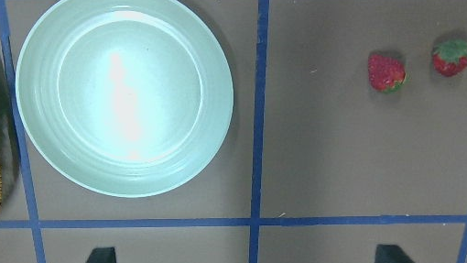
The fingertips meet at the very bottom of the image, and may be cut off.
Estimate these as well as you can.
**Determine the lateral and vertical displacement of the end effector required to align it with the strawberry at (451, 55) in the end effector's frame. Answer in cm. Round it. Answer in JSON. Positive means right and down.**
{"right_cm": 19, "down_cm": -8}

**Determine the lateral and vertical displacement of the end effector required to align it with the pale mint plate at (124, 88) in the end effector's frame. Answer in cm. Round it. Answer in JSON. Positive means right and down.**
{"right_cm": -10, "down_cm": -5}

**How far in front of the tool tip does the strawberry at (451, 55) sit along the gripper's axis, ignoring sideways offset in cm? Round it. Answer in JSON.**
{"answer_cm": 25}

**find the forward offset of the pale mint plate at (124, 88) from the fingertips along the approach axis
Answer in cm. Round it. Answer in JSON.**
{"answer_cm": 26}

